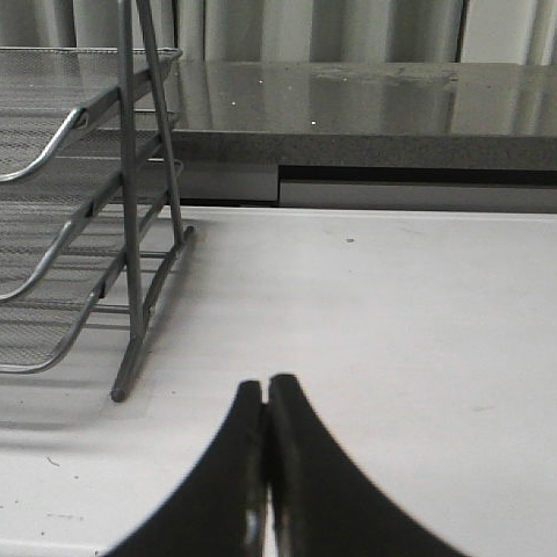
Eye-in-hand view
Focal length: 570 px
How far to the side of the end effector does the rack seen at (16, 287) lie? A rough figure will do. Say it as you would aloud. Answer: Left fourteen centimetres.
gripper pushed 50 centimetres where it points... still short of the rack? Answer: No.
